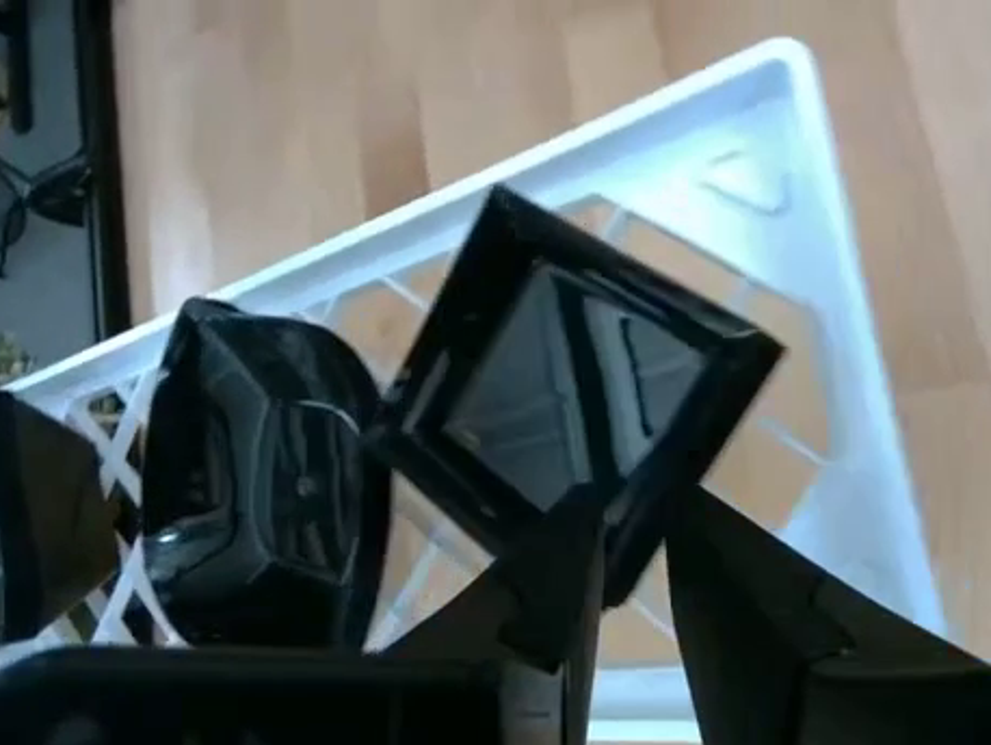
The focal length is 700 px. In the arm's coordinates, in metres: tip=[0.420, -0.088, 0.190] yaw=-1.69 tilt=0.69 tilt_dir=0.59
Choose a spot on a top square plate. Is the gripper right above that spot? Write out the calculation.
Top square plate: pixel (561, 390)
Where the gripper would land: (814, 509)
Error right in the image: about -0.022 m
Error up in the image: about 0.026 m
Image right, in the arm's axes = (cos(yaw), sin(yaw)) = (cos(-1.69), sin(-1.69)) = (-0.119, -0.993)
Image up, in the arm's axes = (-sin(yaw), cos(yaw)) = (0.993, -0.119)
Move = error right * image right + error up * image up = -0.022 * (-0.119, -0.993) + 0.026 * (0.993, -0.119) = (0.028, 0.019) m
Goal = tip + move = (0.420, -0.088) + (0.028, 0.019) = (0.448, -0.069) m
Distance to move = sqrt(0.028^2 + 0.019^2) = 0.034 m
Lined up (within 0.02 m)? 0.034 >= 0.02, so no
